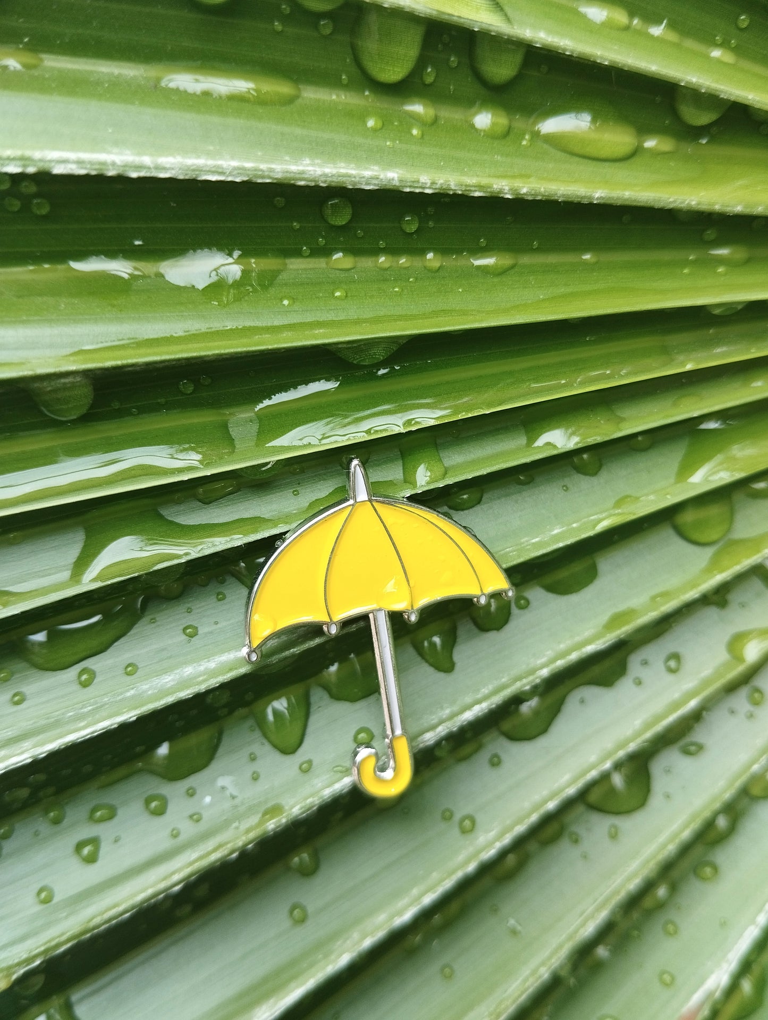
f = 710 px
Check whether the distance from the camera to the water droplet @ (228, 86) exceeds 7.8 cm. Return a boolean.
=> False
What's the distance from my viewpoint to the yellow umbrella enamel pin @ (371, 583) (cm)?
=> About 6.4 cm.
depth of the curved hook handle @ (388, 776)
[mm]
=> About 64 mm.
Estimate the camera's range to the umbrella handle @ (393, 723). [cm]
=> About 6.4 cm.
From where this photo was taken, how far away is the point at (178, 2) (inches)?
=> About 1.9 in.
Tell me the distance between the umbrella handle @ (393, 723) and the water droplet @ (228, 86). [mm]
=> About 53 mm.
